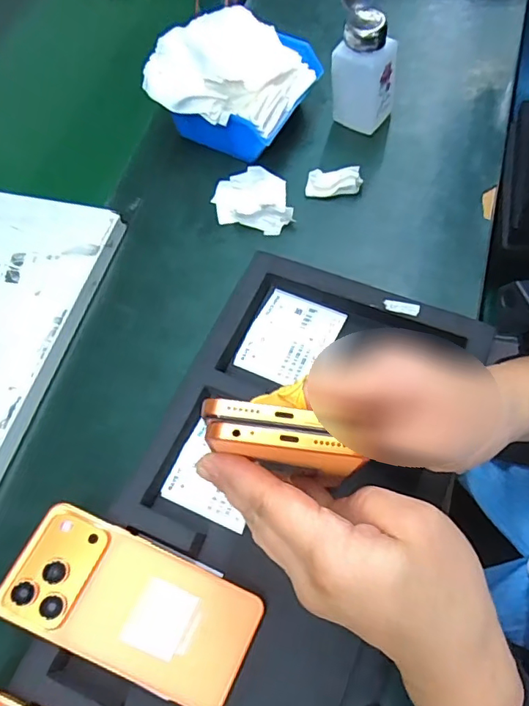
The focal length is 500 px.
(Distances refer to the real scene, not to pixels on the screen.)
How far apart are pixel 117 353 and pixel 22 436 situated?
10.1 centimetres

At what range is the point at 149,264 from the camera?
0.508m

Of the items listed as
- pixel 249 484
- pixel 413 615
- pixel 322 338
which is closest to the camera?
pixel 413 615

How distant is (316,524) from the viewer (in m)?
0.212

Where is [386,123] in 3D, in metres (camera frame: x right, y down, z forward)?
(0.142, -0.259, 0.560)

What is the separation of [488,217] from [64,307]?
41.1 centimetres

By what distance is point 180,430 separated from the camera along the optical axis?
0.398 m

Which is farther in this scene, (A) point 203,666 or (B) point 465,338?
(B) point 465,338

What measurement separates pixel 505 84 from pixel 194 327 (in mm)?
452

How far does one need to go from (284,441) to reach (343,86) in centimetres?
43.3

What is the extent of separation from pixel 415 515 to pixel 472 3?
2.263ft

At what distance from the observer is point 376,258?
1.534ft

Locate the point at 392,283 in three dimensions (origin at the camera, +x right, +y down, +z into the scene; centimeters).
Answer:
(12.1, -6.4, 45.3)

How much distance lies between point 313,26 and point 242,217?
320mm

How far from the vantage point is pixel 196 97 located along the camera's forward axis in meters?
0.485

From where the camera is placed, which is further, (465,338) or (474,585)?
(465,338)

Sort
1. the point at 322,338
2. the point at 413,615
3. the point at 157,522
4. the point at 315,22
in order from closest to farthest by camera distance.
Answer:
1. the point at 413,615
2. the point at 157,522
3. the point at 322,338
4. the point at 315,22

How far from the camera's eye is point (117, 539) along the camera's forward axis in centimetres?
35.7

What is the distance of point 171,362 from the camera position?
1.504 ft

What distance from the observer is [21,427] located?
0.436m

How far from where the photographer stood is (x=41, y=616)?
1.112 ft

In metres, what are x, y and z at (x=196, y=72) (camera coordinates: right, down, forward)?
(-0.059, -0.262, 0.488)
